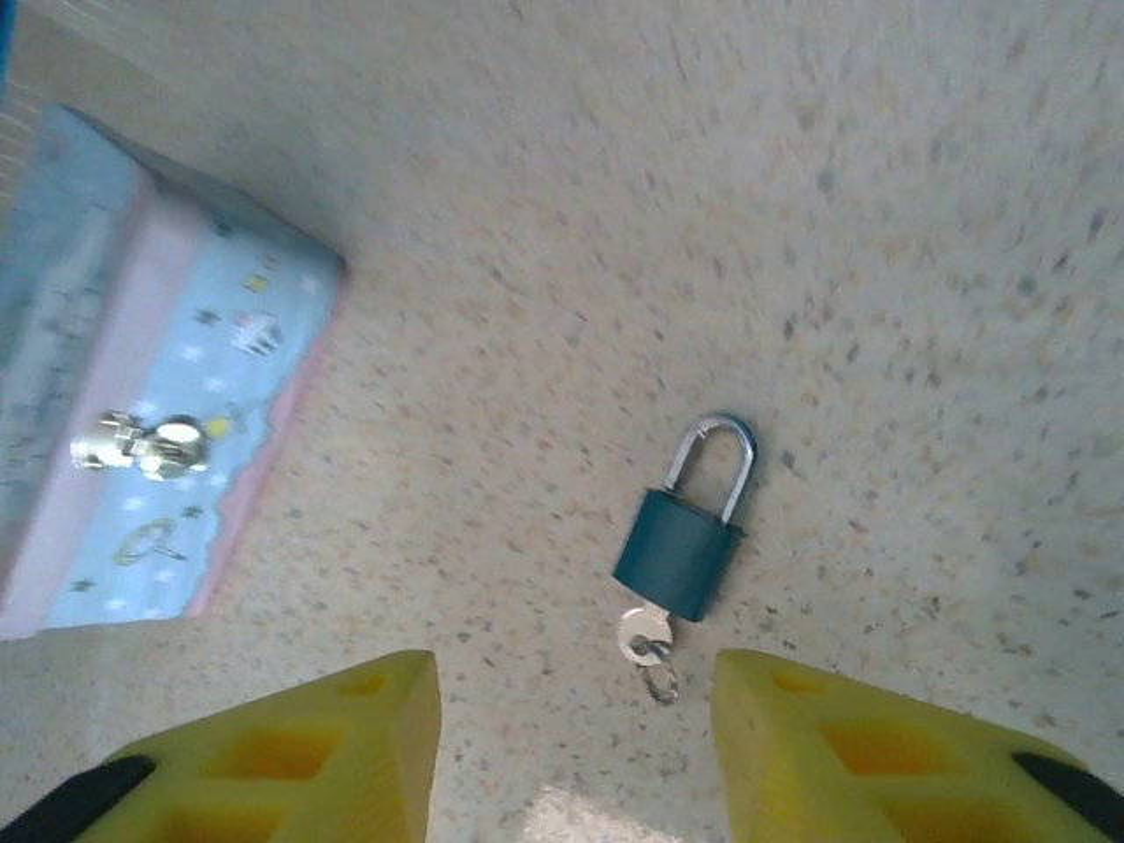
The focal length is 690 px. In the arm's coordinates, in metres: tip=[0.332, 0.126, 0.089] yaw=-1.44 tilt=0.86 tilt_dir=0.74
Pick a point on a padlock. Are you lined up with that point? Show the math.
Padlock: at (680, 548)
Where the gripper would land, going straight down: (765, 639)
Offset right in the image ≈ -0.015 m
Offset up in the image ≈ 0.021 m
Image right, in the arm's axes = (cos(yaw), sin(yaw)) = (cos(-1.44), sin(-1.44)) = (0.130, -0.991)
Image up, in the arm's axes = (-sin(yaw), cos(yaw)) = (0.991, 0.130)
Move = offset right × image right + offset up × image up = -0.015 × (0.130, -0.991) + 0.021 × (0.991, 0.130) = (0.019, 0.018) m
Goal = tip + move = (0.332, 0.126) + (0.019, 0.018) = (0.351, 0.144) m
Length of the move = √(0.019² + 0.018²) = 0.026 m
Lined up (within 0.02 m)? 0.026 ≥ 0.02, so no
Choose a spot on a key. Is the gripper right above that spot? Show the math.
Key: at (643, 636)
Where the gripper would land, going straight down: (765, 639)
Offset right in the image ≈ -0.031 m
Offset up in the image ≈ 0.000 m
Image right, in the arm's axes = (cos(yaw), sin(yaw)) = (cos(-1.44), sin(-1.44)) = (0.130, -0.991)
Image up, in the arm's axes = (-sin(yaw), cos(yaw)) = (0.991, 0.130)
Move = offset right × image right + offset up × image up = -0.031 × (0.130, -0.991) + 0.000 × (0.991, 0.130) = (-0.004, 0.031) m
Goal = tip + move = (0.332, 0.126) + (-0.004, 0.031) = (0.328, 0.157) m
Length of the move = √((-0.004)² + 0.031²) = 0.031 m
Lined up (within 0.02 m)? 0.031 ≥ 0.02, so no
